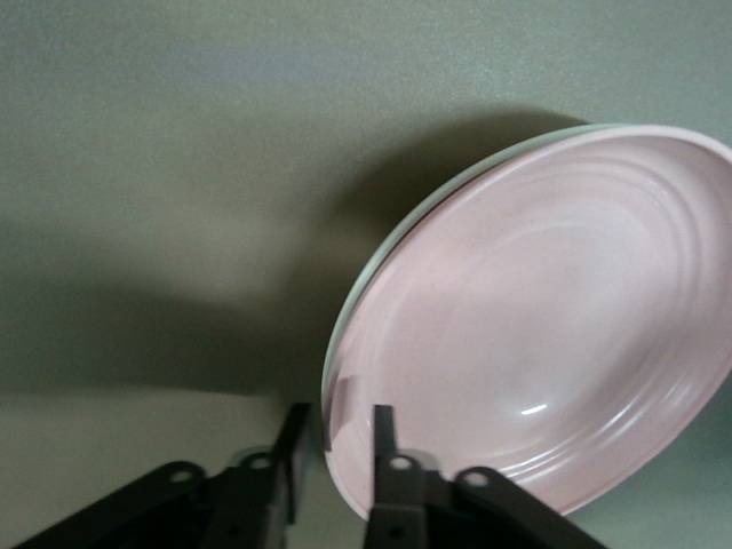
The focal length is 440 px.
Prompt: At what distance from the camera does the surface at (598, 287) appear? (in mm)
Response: Depth: 182 millimetres.

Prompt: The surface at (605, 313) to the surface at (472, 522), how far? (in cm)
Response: Approximately 12.3 centimetres.

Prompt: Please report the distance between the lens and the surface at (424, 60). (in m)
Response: I'd say 0.141 metres.

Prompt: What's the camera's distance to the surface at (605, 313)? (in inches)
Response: The surface at (605, 313) sits about 7.5 inches away.

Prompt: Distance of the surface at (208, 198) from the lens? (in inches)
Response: Somewhere near 5.7 inches.

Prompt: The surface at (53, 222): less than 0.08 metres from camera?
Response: no

